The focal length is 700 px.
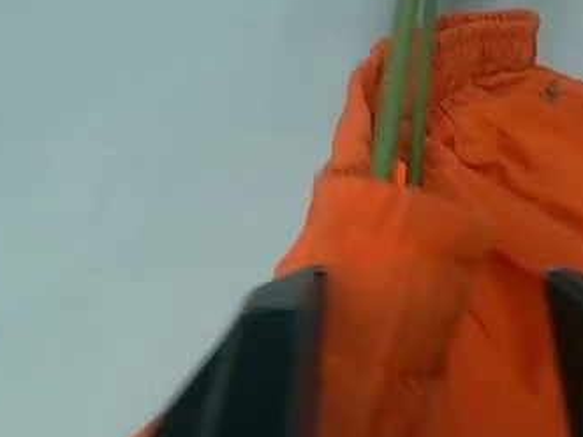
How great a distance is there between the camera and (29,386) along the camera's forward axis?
0.269 meters

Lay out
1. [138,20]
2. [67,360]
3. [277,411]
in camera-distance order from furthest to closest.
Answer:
1. [138,20]
2. [67,360]
3. [277,411]

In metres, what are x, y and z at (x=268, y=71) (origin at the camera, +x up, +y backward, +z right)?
(0.067, -0.325, -0.010)

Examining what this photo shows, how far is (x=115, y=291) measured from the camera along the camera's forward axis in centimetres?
28.1

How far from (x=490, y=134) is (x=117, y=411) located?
0.544 ft

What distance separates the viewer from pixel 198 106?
0.324 m

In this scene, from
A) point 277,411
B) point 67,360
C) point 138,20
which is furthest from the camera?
point 138,20

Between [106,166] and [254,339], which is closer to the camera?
[254,339]

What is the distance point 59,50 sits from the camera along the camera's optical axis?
37.5 cm

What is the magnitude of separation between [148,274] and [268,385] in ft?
0.714

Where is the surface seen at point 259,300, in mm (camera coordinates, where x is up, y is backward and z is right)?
(-10, -85, -4)

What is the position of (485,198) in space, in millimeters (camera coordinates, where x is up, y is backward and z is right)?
(7, -231, 66)

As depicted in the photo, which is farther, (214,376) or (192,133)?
(192,133)

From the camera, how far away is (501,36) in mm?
243

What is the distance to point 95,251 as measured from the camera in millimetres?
294

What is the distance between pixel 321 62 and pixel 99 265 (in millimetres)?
132

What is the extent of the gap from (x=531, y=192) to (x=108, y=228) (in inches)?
6.77

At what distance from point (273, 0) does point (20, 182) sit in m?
0.148

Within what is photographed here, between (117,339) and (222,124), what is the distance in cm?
10.5

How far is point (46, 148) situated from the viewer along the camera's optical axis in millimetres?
336

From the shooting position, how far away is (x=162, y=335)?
0.264 metres

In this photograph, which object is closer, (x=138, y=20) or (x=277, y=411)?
(x=277, y=411)

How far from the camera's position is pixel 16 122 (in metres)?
0.352
